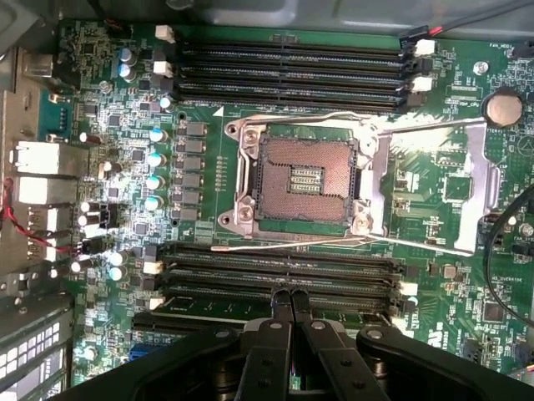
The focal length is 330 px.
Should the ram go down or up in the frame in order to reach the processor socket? Up
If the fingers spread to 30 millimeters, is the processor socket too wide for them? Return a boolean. True
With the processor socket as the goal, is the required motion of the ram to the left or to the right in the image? Right
